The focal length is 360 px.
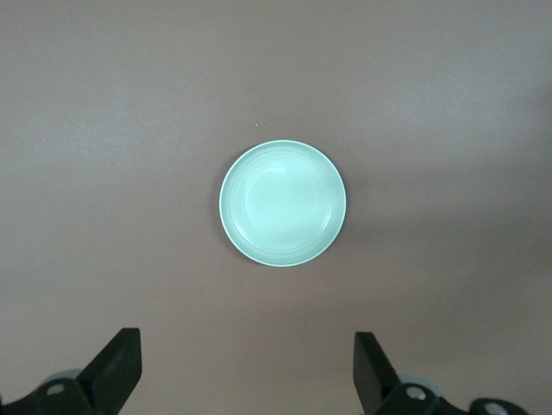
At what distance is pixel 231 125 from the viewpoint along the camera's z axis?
0.518 meters

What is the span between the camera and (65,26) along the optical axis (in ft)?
1.621

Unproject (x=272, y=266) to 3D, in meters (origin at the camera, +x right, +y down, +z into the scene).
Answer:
(-0.005, 0.088, 0.541)

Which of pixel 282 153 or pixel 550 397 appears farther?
pixel 550 397

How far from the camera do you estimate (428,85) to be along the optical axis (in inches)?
20.17

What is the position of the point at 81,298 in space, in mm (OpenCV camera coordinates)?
(-299, 140, 548)

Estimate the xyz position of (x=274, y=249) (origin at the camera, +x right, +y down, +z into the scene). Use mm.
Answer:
(-2, 63, 537)

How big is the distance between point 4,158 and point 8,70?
0.123 m

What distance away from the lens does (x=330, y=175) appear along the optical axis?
0.519m

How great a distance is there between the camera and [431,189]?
1.745 feet

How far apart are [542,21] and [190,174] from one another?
528 millimetres

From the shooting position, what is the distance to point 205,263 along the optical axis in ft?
1.789

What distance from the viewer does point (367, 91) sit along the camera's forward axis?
514 mm

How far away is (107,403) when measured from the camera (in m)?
0.113

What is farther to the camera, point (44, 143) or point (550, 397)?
point (550, 397)

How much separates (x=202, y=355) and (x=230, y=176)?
0.285 meters

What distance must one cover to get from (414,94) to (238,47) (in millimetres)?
254

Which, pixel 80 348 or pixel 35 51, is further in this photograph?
pixel 80 348

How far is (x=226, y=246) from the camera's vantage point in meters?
0.543

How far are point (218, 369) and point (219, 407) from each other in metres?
0.065

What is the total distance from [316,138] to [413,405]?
459mm
